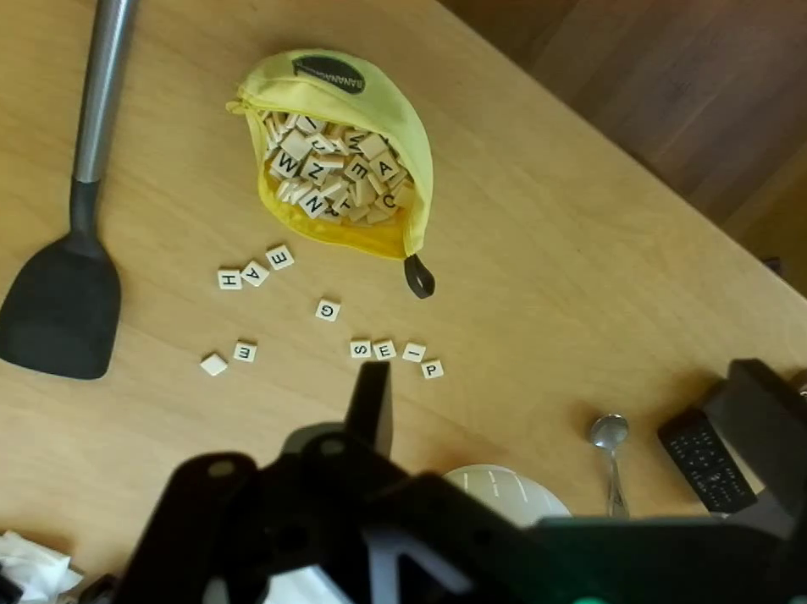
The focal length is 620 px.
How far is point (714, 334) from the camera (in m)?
0.619
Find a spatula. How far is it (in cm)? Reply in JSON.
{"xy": [58, 308], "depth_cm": 53.1}
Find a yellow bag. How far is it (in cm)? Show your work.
Pixel: (397, 114)
Opposite edges: (235, 97), (432, 198)
Size in the image = sqrt((432 - 235)^2 + (198 - 97)^2) = 221 px
Real size ≈ 15.6 cm
Depth = focal length * real size / size in the image = 620 * 15.6 / 221 = 43.8 cm
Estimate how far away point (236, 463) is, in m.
0.108
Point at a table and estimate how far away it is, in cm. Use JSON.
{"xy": [577, 279], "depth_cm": 57.8}
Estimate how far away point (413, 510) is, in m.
0.090
